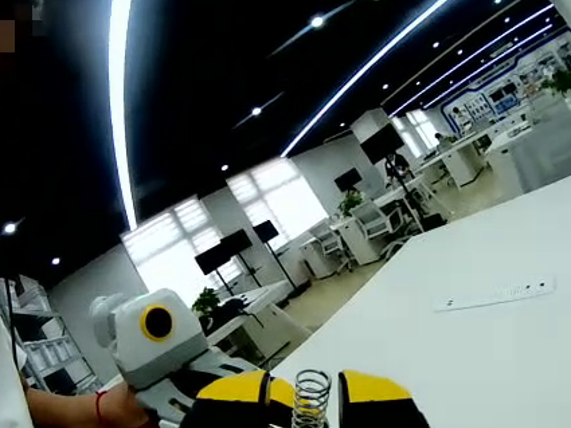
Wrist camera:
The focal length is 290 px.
quick check: point (538, 169) or point (415, 294) closer to cam? Answer: point (415, 294)
I'd like to know which is nearer the camera: point (178, 271) or point (462, 207). Answer: point (462, 207)
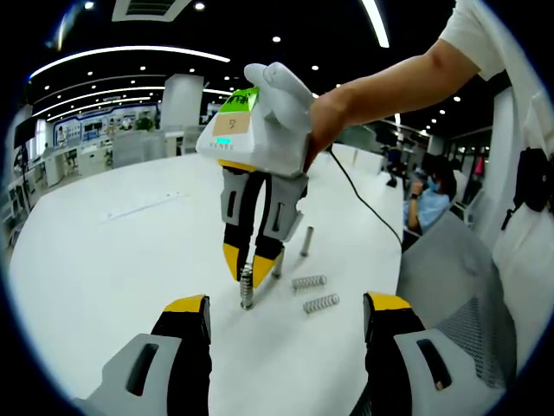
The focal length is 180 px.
quick check: point (284, 172) or point (137, 239) closer to cam? Answer: point (284, 172)
I'd like to know which is nearer the camera: point (331, 282) or point (196, 133). Answer: point (331, 282)
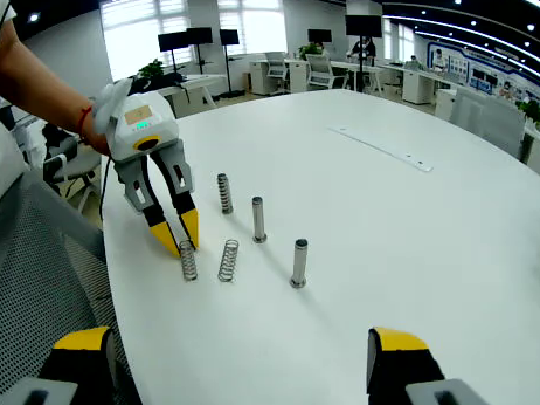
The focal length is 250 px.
quick check: point (71, 139) or point (125, 42) closer to cam? Answer: point (71, 139)
I'd like to know which is nearer the camera: point (292, 232) or point (168, 329). Answer: point (168, 329)
